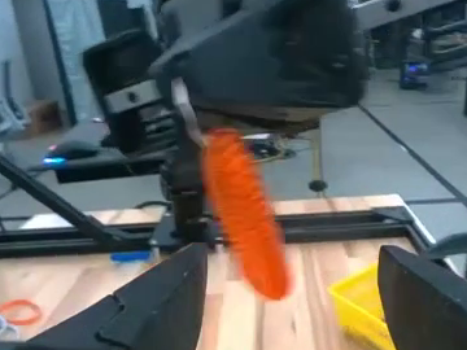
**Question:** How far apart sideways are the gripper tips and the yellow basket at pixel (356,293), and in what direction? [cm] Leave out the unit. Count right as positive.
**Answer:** +10.1

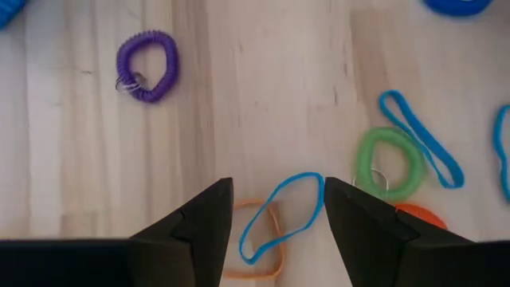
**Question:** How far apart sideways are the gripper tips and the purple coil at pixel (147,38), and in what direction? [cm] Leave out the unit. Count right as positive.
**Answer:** -9.3

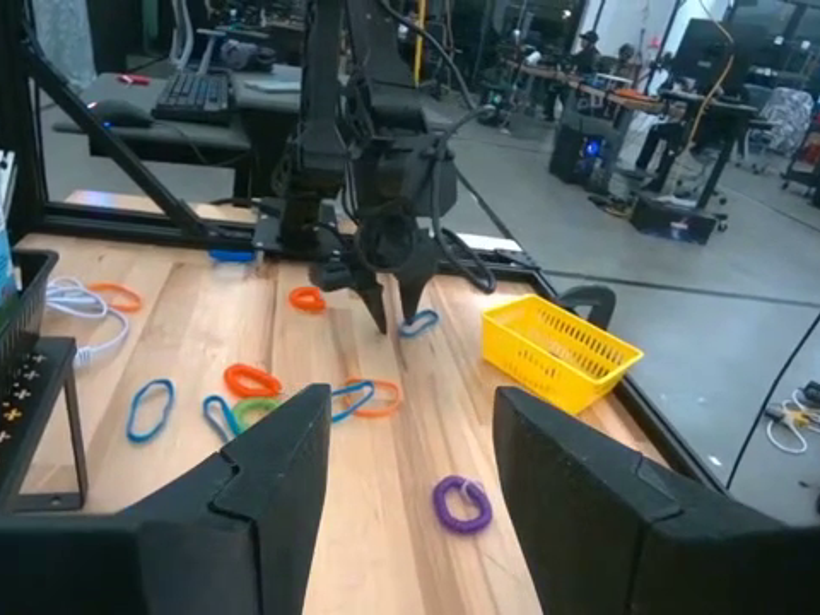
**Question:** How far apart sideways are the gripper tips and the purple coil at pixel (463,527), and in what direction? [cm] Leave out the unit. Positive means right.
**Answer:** +6.1

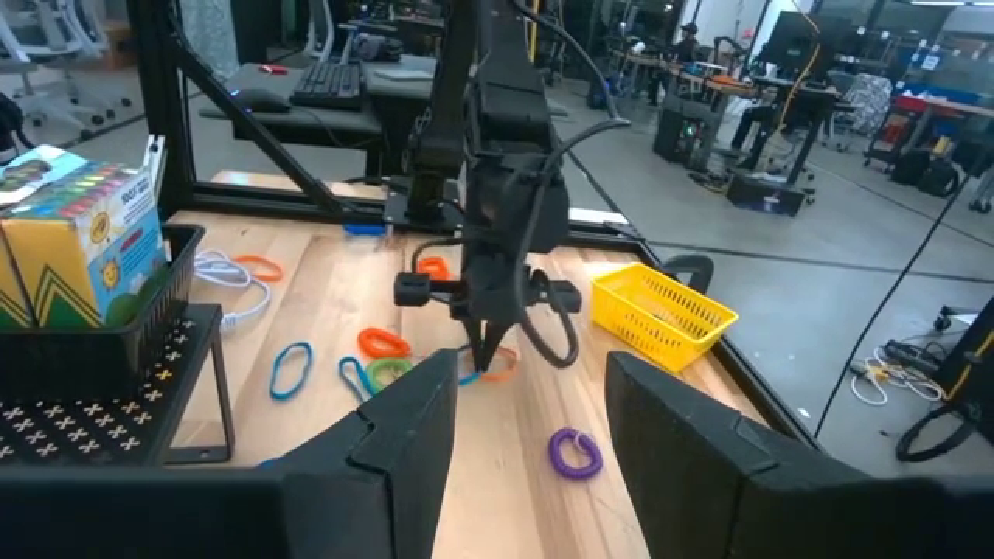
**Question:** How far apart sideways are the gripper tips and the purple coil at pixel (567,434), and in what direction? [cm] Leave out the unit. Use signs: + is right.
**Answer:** +5.8

